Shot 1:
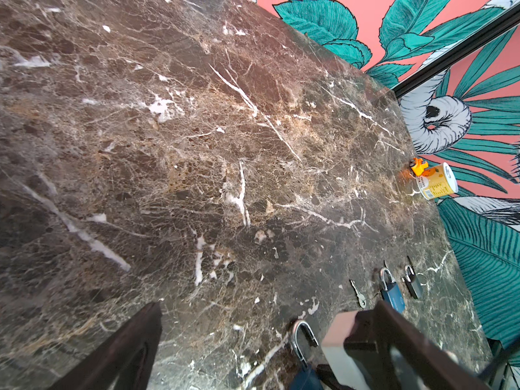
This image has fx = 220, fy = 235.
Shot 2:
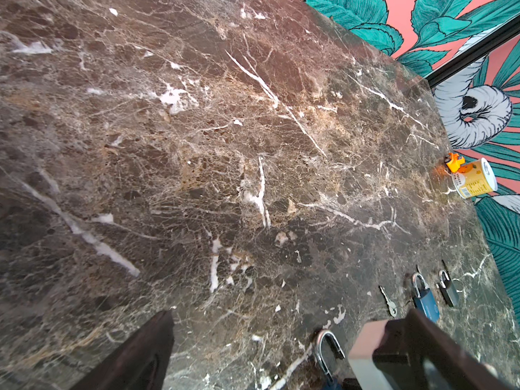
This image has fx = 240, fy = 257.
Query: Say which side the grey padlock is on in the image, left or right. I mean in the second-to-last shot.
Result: right
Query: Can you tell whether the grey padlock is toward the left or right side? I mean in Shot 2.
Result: right
